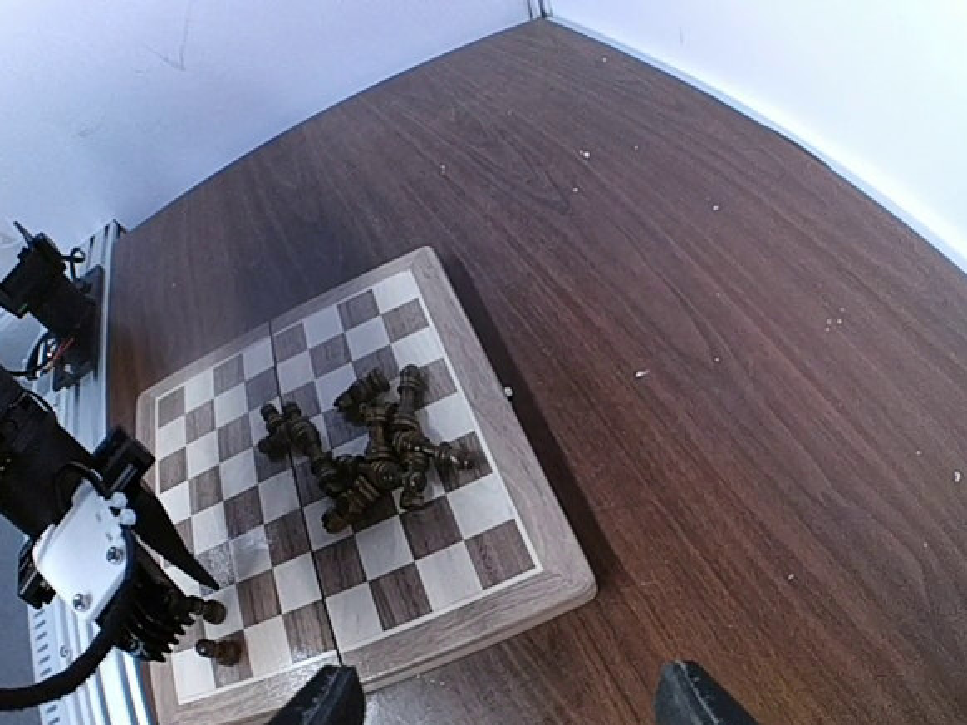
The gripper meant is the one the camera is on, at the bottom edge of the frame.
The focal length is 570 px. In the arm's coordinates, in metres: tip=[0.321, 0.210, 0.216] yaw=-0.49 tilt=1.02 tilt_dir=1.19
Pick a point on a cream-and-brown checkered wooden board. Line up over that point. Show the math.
Cream-and-brown checkered wooden board: pixel (394, 597)
Going straight down, the gripper lands at: (580, 717)
Offset right in the image ≈ -0.095 m
Offset up in the image ≈ 0.065 m
Image right, in the arm's axes = (cos(yaw), sin(yaw)) = (cos(-0.49), sin(-0.49)) = (0.882, -0.471)
Image up, in the arm's axes = (-sin(yaw), cos(yaw)) = (0.471, 0.882)
Move = offset right × image right + offset up × image up = -0.095 × (0.882, -0.471) + 0.065 × (0.471, 0.882) = (-0.053, 0.102) m
Target = tip + move = (0.321, 0.210) + (-0.053, 0.102) = (0.268, 0.312) m
Length of the move = √((-0.053)² + 0.102²) = 0.115 m
Lined up to begin with (within 0.02 m)? 0.115 ≥ 0.02, so no
